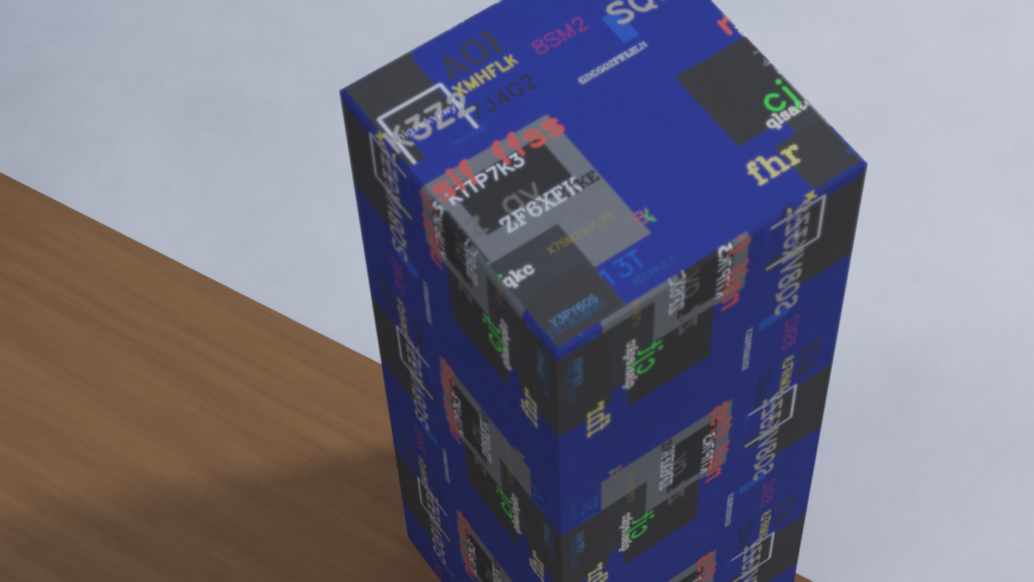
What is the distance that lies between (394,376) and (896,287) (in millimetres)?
181

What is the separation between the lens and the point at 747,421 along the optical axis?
48.4cm

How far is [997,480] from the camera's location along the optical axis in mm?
610

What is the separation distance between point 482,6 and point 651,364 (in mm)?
286

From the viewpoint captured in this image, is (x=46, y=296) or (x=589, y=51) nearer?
(x=589, y=51)

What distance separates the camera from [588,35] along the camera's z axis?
44.3cm

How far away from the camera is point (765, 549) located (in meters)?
0.55

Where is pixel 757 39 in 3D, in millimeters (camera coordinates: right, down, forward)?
(72, -75, 690)

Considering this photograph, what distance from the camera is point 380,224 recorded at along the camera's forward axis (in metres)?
0.46

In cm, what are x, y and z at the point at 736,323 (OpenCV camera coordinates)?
(4.2, 0.6, 44.4)

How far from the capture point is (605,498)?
18.44 inches

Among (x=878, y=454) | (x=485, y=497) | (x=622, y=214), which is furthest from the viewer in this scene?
(x=878, y=454)

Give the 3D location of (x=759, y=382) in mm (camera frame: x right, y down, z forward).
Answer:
(50, 19, 472)

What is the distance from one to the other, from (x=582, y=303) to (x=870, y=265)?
251 millimetres

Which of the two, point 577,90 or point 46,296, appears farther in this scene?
point 46,296

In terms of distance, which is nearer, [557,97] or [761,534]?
[557,97]

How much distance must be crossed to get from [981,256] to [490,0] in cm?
16.8

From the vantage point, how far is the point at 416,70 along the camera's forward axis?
44.0 centimetres

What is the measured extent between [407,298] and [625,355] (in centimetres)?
6.8

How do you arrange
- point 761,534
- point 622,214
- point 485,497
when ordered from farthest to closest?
point 761,534 → point 485,497 → point 622,214

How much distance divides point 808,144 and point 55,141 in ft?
1.03

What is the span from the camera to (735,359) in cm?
45.6

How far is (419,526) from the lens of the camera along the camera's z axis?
22.97 inches
